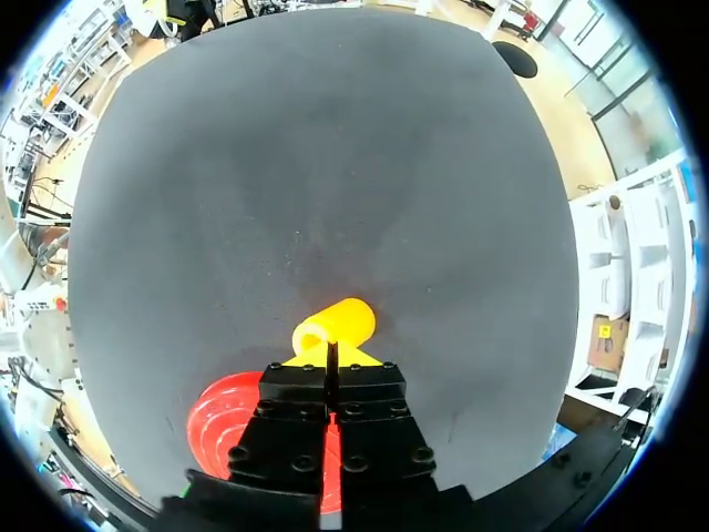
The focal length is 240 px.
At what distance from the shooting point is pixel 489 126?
17.3 centimetres

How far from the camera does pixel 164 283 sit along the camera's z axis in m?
0.159

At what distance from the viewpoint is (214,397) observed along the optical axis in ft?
0.429

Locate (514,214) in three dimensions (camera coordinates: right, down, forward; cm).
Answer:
(15.4, -4.0, 16.4)

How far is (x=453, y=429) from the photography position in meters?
0.147

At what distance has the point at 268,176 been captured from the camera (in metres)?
0.167

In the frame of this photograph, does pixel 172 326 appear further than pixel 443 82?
No

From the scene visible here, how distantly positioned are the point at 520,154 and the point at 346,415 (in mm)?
263

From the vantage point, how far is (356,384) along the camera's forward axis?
8.1cm

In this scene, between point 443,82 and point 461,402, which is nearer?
point 461,402

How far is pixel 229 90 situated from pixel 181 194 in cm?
12.2

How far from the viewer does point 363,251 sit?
16.2cm

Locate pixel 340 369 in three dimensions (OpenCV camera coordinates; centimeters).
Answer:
(0.0, 4.6, 9.0)

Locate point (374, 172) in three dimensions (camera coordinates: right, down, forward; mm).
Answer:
(26, -65, 167)

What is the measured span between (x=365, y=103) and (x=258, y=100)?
10.0 cm

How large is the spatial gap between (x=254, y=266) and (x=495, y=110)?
11.27 inches

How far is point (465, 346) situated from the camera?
0.155 m

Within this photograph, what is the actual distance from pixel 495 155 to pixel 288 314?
22.7cm

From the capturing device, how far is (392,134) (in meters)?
0.170
